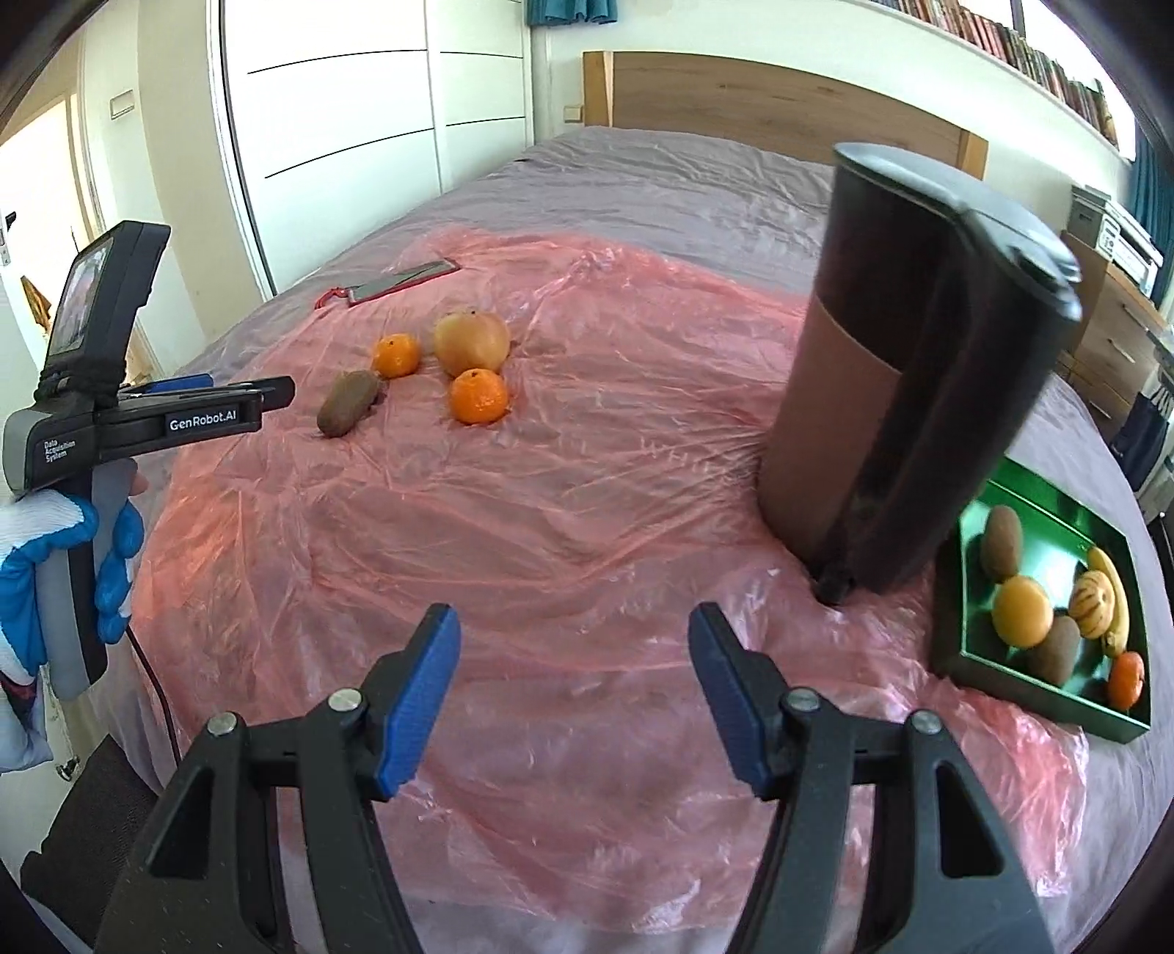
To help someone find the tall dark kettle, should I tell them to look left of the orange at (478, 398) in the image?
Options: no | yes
no

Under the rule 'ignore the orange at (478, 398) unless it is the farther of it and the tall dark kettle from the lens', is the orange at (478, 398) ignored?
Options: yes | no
no

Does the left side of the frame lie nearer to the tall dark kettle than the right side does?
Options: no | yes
no

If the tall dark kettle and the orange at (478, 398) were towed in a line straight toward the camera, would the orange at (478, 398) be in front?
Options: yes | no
no

